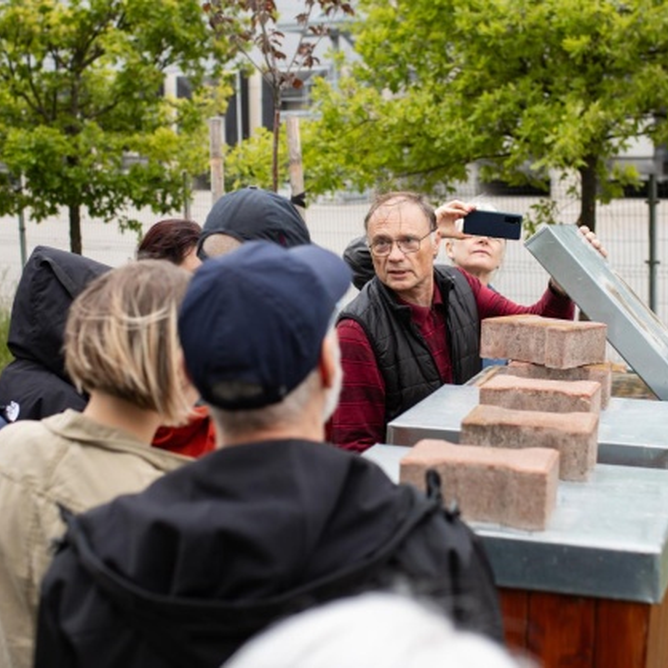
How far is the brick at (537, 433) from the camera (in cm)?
268.0
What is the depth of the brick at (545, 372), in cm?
350.0
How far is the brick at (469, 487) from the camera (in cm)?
236.5
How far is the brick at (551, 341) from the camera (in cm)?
349.6
